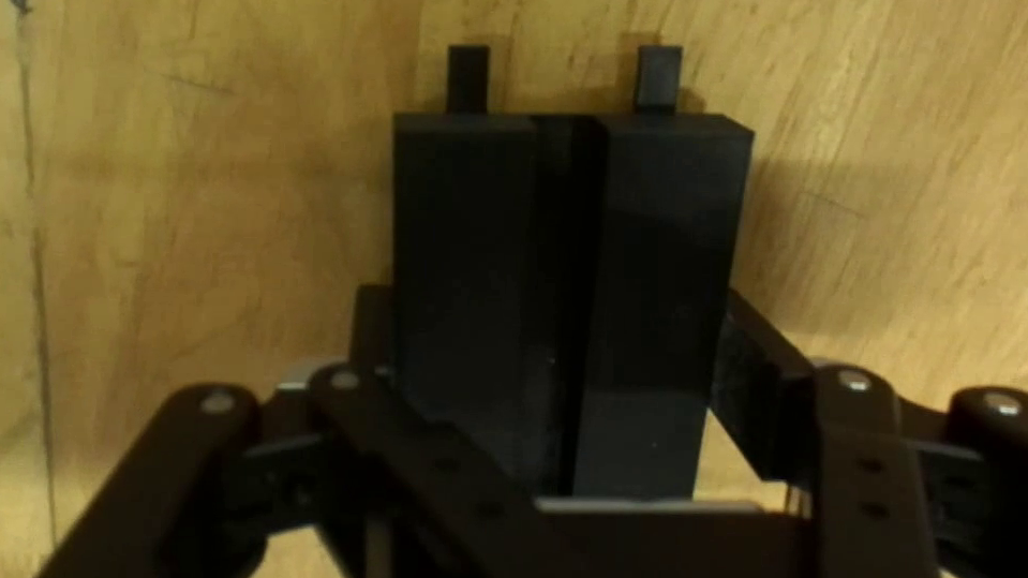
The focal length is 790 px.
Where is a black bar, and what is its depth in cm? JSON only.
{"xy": [674, 156], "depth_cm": 13.8}
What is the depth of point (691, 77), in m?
0.154
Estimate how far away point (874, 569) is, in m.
0.076
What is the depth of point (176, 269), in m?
0.168
